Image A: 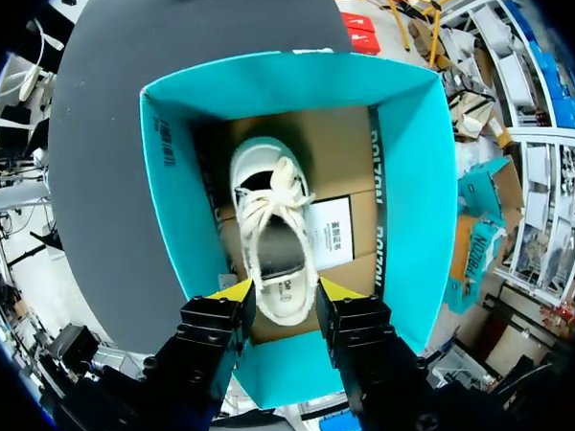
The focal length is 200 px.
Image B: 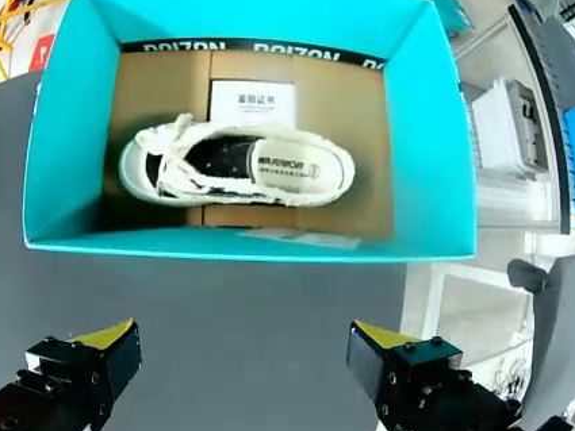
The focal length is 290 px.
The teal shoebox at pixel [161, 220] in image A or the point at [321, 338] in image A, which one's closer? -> The teal shoebox at pixel [161, 220] in image A.
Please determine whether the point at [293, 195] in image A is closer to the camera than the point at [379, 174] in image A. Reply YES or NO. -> YES.
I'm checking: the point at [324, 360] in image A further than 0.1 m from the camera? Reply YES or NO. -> YES.
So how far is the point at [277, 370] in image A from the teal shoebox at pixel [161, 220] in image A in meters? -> Approximately 0.305 m.
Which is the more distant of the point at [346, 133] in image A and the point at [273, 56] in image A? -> The point at [346, 133] in image A.
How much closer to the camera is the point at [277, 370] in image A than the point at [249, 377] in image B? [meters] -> 0.074 m.
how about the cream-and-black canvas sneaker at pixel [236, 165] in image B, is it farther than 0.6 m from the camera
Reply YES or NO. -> NO.
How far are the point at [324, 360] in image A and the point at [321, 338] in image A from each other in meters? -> Approximately 0.054 m.
